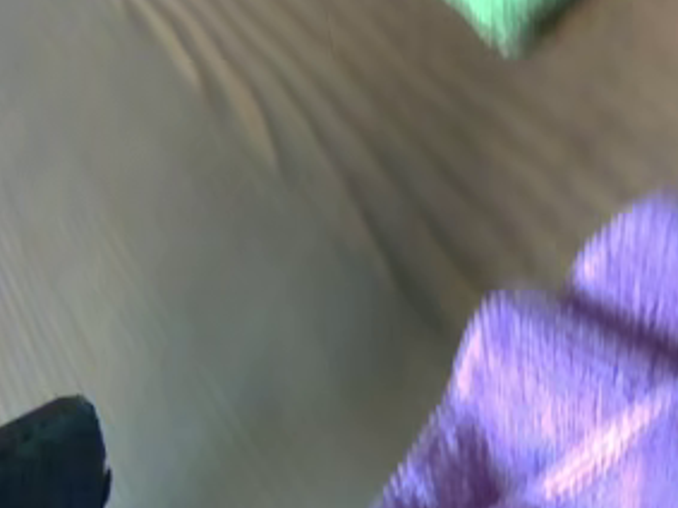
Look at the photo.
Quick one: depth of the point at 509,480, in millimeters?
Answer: 169
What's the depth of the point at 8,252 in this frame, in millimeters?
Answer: 381
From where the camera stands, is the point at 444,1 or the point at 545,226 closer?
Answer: point at 545,226
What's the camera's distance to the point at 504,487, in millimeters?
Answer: 169
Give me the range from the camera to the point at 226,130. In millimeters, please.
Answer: 310
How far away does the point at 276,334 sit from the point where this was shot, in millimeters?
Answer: 274
